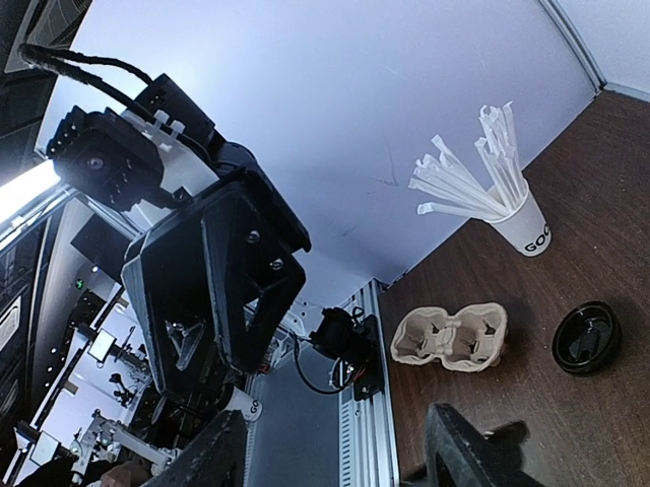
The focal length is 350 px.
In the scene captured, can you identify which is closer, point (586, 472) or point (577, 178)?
point (586, 472)

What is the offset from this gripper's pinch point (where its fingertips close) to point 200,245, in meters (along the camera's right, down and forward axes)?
(-0.070, -0.052, 0.082)

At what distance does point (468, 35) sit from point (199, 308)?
26.08 inches

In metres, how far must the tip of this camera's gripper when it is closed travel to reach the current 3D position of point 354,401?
0.58

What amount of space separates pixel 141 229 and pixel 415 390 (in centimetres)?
70.8

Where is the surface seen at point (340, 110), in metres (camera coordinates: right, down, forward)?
(0.021, -0.254, 0.636)

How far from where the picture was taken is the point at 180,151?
0.542 ft

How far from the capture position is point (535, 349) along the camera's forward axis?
0.39 meters

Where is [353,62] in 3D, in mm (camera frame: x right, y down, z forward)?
(45, -335, 586)

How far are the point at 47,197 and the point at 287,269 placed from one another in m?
0.68

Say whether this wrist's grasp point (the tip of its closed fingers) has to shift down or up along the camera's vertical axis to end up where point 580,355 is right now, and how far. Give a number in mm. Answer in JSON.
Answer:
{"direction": "down", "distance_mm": 77}

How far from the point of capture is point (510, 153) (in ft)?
1.17

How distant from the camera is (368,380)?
61.2 cm

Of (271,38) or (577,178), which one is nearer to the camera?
(577,178)

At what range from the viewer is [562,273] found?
0.42m

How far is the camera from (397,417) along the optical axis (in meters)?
0.51

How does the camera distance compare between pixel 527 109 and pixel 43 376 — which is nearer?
pixel 527 109

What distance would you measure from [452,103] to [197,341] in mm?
640

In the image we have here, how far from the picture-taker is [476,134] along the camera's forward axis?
2.129ft

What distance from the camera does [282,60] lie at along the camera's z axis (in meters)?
0.58

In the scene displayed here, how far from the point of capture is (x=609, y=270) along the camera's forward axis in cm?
35.2

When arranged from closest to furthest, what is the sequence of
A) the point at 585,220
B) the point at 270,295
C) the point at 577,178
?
the point at 270,295
the point at 585,220
the point at 577,178

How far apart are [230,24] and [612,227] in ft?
2.39

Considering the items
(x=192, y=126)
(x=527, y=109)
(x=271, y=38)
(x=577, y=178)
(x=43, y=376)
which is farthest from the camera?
(x=43, y=376)

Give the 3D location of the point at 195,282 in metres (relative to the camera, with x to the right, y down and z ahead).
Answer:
(-0.077, 0.024, 0.188)

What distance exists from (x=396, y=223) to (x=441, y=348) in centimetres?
34.3

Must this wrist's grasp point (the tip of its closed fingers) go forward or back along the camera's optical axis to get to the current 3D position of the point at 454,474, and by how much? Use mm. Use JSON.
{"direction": "back", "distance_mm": 21}
